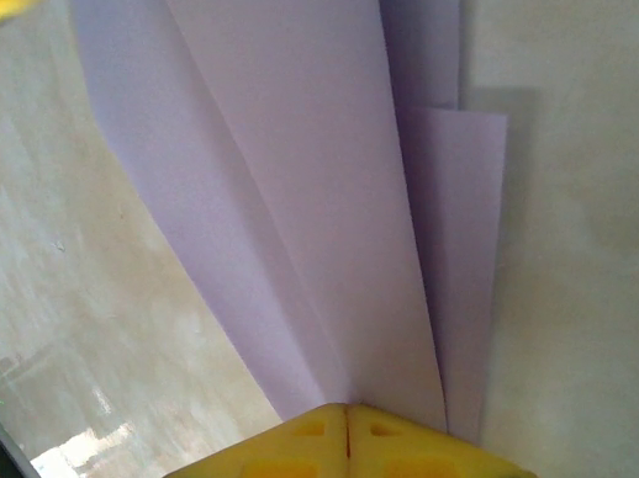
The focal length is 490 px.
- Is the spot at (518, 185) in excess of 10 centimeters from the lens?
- No
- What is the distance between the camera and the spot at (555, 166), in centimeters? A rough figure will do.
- It's about 6 centimeters away.
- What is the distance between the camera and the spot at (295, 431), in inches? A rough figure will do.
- 3 inches.
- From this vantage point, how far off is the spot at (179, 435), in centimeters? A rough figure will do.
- 15 centimeters or so.
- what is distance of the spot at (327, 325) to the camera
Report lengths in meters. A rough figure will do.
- Maybe 0.09 meters.
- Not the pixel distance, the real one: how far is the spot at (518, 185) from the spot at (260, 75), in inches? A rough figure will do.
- Looks like 2 inches.
